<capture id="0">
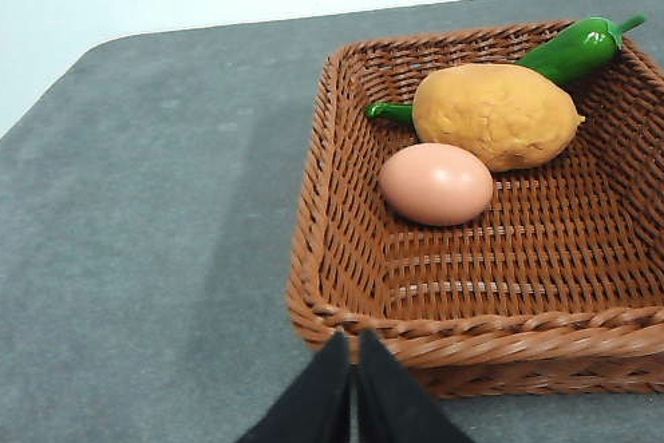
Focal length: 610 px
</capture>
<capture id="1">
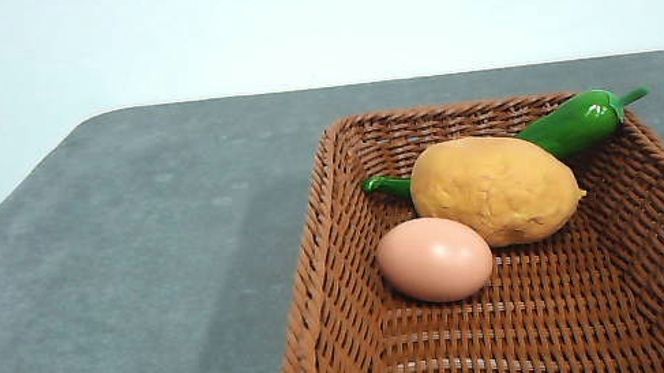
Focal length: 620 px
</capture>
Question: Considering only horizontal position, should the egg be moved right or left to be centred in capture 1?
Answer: Left.

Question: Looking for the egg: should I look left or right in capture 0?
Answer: Right.

